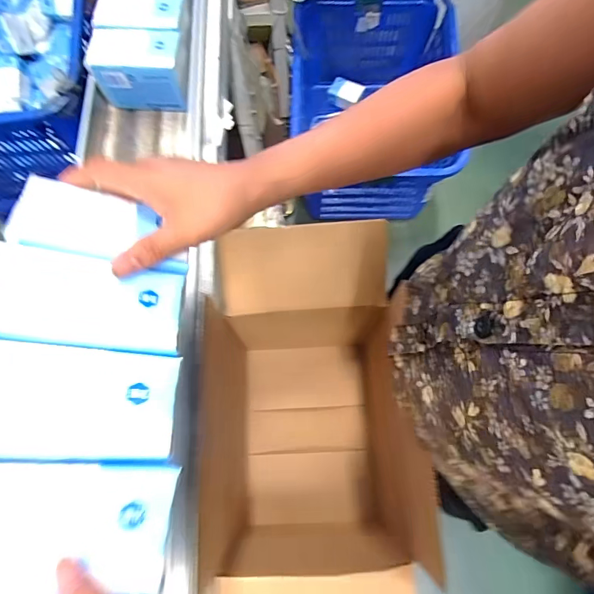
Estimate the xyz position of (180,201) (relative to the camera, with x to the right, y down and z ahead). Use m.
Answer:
(-0.085, -0.070, 0.307)

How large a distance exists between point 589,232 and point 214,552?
64.5 cm

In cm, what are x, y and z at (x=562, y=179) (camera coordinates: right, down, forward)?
(13.9, -6.1, 22.1)

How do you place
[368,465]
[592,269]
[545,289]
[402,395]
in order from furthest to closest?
[368,465], [402,395], [545,289], [592,269]

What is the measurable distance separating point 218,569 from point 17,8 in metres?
1.530

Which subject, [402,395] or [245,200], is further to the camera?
[402,395]

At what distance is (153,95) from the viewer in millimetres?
604

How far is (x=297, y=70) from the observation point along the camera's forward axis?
1.354 metres

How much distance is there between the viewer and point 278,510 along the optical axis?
2.571ft

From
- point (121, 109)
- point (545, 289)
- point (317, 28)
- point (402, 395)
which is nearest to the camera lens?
point (545, 289)

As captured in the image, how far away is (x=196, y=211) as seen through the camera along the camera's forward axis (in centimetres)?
30.8

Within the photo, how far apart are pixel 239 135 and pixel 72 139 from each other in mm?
393

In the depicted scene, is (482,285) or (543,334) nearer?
(543,334)

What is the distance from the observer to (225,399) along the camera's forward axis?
83.4cm

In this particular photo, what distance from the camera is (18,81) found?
114.7cm

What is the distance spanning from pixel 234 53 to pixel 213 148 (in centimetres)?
40.0

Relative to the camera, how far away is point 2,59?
1134 mm

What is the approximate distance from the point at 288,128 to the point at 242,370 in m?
1.142

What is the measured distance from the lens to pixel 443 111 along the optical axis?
347 mm

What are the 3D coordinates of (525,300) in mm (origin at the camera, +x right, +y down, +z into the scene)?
(128, 2, 239)

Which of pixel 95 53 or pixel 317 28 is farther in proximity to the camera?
pixel 317 28

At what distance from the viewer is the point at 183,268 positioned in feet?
1.050

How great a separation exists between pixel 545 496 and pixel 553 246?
14.0 centimetres
